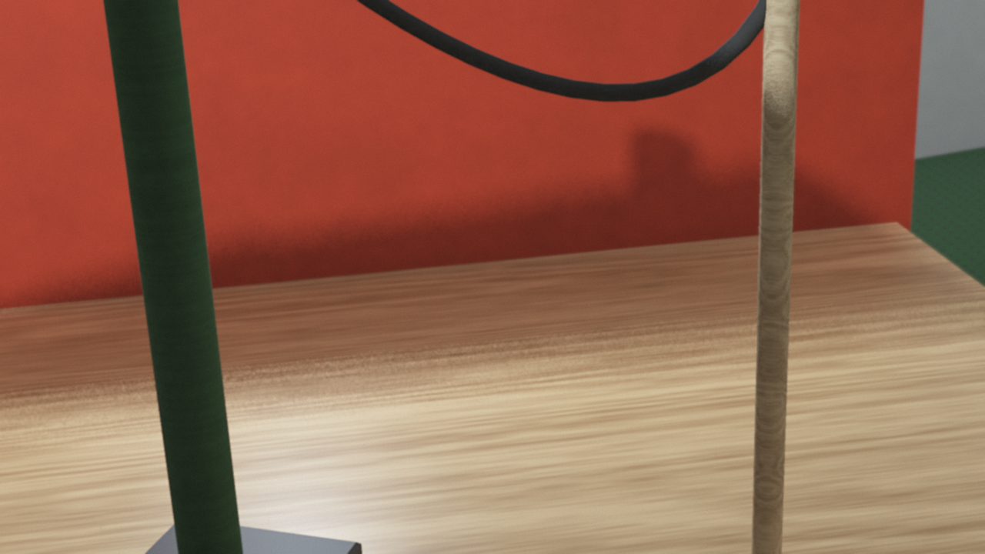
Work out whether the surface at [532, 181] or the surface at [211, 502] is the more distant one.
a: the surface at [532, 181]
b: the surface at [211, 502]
a
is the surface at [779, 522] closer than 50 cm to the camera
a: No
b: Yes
a
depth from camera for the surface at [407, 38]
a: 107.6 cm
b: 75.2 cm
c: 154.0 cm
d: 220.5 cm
a
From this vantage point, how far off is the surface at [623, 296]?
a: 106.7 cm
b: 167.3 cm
a
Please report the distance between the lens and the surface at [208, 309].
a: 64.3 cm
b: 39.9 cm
a
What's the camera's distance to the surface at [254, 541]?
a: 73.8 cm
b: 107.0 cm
a
